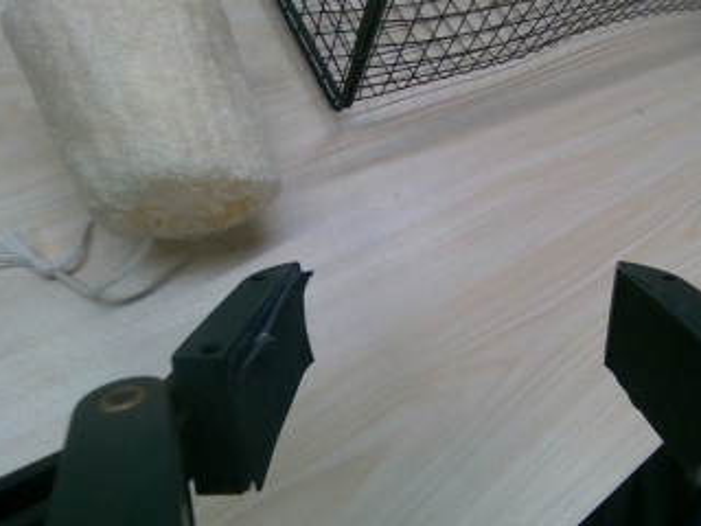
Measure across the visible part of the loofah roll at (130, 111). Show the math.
Physical size ≈ 5.7 cm
Edges: (53, 136), (241, 76)
Size in the image = √((241 − 53)² + (136 − 76)²) = 197 px
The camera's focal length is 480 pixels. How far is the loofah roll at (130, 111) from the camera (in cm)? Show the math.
Depth = focal length × physical size ÷ size in the image = 480 × 5.7 ÷ 197 = 13.9 cm
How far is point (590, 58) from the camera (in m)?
0.290
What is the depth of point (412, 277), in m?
0.209
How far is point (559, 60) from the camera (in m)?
0.280
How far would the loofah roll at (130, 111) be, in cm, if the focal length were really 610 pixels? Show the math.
Depth = focal length × physical size ÷ size in the image = 610 × 5.7 ÷ 197 = 17.6 cm
